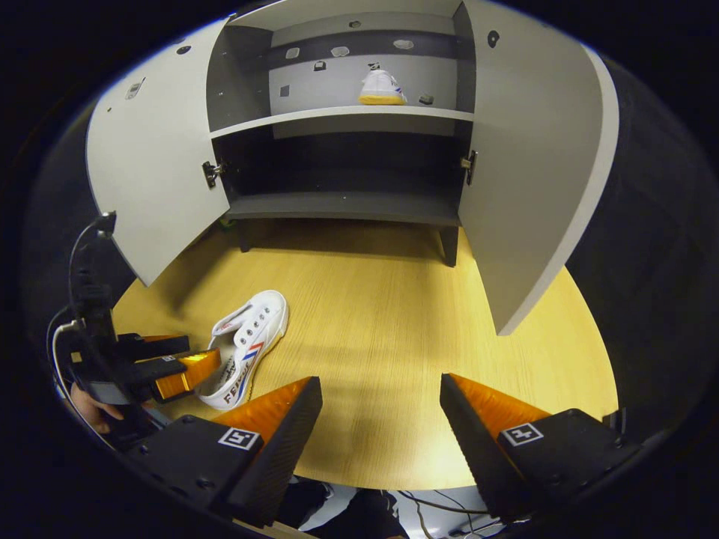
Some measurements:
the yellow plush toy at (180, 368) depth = not visible
